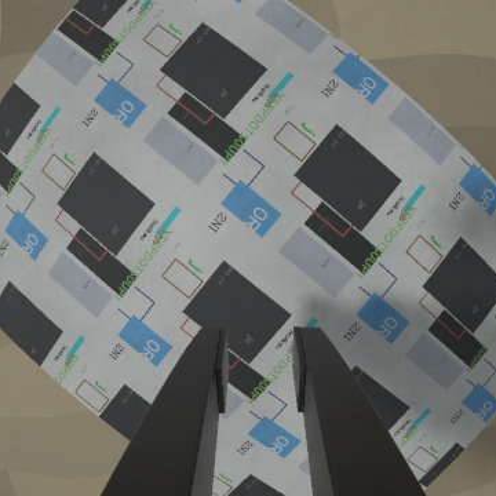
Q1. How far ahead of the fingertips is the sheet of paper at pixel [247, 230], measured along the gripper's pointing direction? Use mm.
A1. 65

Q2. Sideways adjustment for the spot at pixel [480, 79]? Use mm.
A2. right 106

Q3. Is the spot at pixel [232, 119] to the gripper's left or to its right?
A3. left

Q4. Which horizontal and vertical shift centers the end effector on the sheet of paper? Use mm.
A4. left 5; up 16

